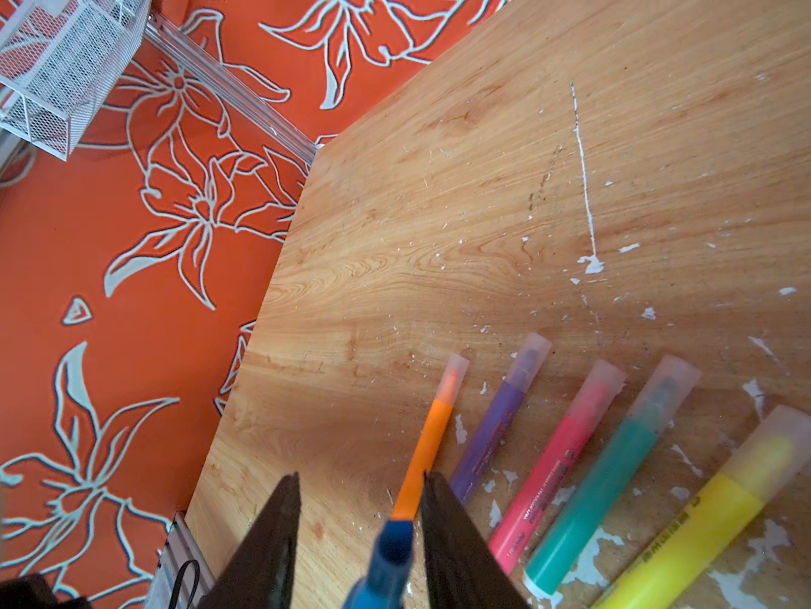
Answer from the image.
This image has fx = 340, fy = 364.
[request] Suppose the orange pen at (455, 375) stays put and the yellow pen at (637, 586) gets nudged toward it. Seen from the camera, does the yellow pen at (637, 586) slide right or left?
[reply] left
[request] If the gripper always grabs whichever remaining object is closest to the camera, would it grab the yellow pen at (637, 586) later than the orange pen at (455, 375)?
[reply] no
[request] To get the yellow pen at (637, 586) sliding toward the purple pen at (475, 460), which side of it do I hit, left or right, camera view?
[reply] right
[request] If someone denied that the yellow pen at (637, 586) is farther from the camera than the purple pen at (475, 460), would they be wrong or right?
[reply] right
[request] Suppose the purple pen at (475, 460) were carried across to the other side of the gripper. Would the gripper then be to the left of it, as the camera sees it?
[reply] no
